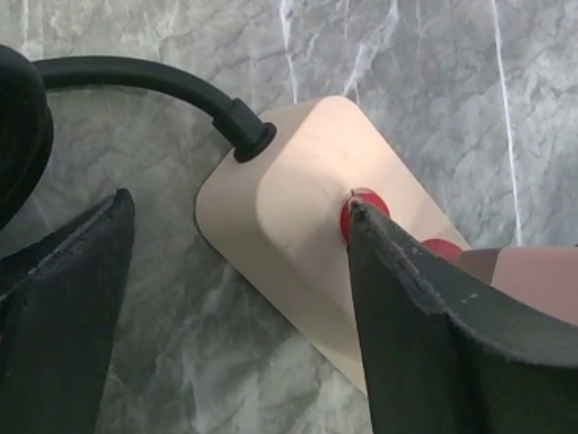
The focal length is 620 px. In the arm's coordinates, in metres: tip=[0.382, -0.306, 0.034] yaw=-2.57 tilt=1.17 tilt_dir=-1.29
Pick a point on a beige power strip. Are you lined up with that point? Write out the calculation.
Beige power strip: at (269, 209)
Going straight down, the gripper lands at: (237, 212)
Gap right in the image ≈ 0.002 m
Gap up in the image ≈ 0.000 m
Image right, in the arm's axes = (cos(yaw), sin(yaw)) = (cos(-2.57), sin(-2.57)) = (-0.841, -0.541)
Image up, in the arm's axes = (-sin(yaw), cos(yaw)) = (0.541, -0.841)
Move = gap right × image right + gap up × image up = 0.002 × (-0.841, -0.541) + 0.000 × (0.541, -0.841) = (-0.002, -0.001) m
Goal = tip + move = (0.382, -0.306) + (-0.002, -0.001) = (0.380, -0.307) m
Distance to move = √((-0.002)² + (-0.001)²) = 0.002 m
Lined up (within 0.02 m)? 0.002 < 0.02, so yes
